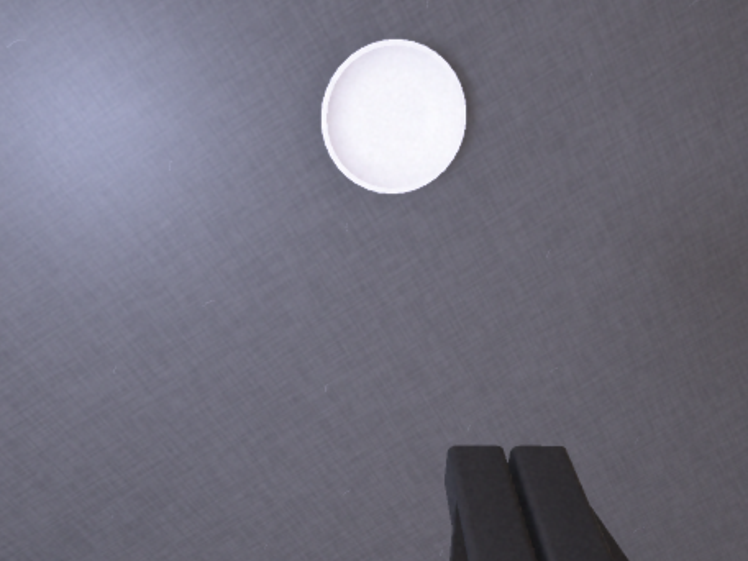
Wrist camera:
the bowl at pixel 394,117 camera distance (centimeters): 36
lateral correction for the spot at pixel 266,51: left
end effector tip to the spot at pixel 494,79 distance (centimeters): 32
